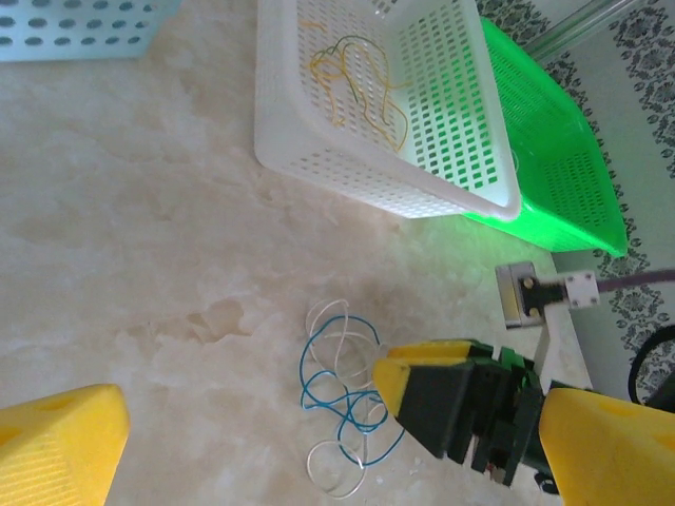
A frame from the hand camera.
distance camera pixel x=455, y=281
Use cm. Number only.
46.7
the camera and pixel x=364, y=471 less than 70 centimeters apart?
yes
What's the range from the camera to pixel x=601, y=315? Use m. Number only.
0.681
